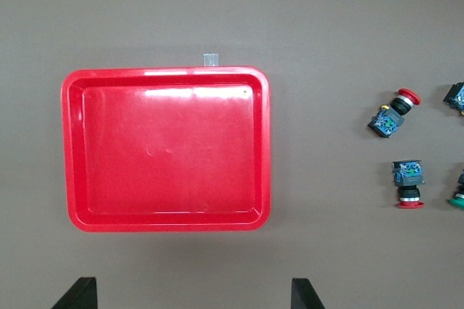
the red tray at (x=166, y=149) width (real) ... 33 cm.
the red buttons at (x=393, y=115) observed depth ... 52 cm.
